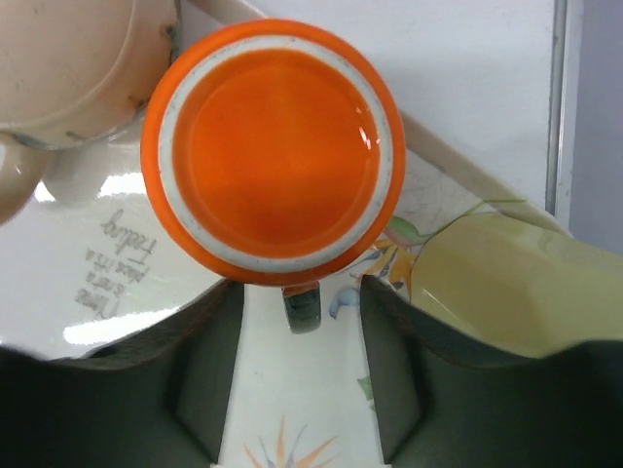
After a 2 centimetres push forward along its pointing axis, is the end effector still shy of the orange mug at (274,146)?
no

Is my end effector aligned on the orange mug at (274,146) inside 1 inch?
no

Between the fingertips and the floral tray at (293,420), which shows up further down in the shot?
the floral tray at (293,420)

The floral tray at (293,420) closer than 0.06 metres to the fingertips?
no

